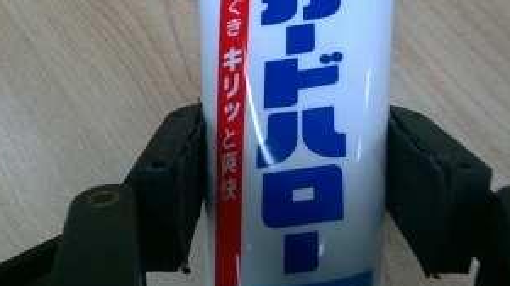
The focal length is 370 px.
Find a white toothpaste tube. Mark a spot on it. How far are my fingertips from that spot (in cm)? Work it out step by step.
Where the fingertips would meet: pixel (289, 129), depth ~ 11.2 cm
White toothpaste tube: pixel (300, 100), depth ~ 8.0 cm
Forward = object depth - fingertip depth = 8.0 - 11.2 = -3.2 cm
Right of the fingertips ~ 0.0 cm
Down from the fingertips ~ -0.8 cm
Distance = sqrt(forward**2 + right**2 + down**2) = sqrt((-3.2)**2 + 0.0**2 + (-0.8)**2) = 3.3 cm
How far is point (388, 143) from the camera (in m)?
0.080
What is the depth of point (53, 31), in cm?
11.8
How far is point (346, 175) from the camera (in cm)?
7.4
